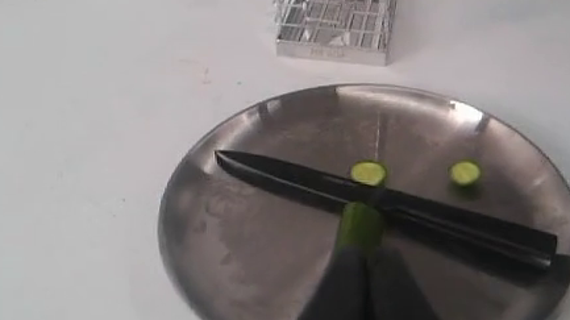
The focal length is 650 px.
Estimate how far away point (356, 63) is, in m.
0.57
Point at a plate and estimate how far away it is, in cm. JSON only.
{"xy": [245, 250], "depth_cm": 38.6}
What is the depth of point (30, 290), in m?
0.36
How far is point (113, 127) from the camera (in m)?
0.49
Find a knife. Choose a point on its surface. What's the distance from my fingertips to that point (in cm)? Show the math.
Where the fingertips would meet: pixel (367, 295), depth ≈ 12.0 cm
Knife: pixel (432, 223), depth ≈ 40.0 cm
Ahead = object depth − fingertip depth = 40.0 − 12.0 = 28.0 cm
Right of the fingertips ≈ 4.4 cm
Down from the fingertips ≈ 3.0 cm
Straight-line distance = √(ahead² + right² + down²) = √(28.0² + 4.4² + 3.0²) = 28.5 cm
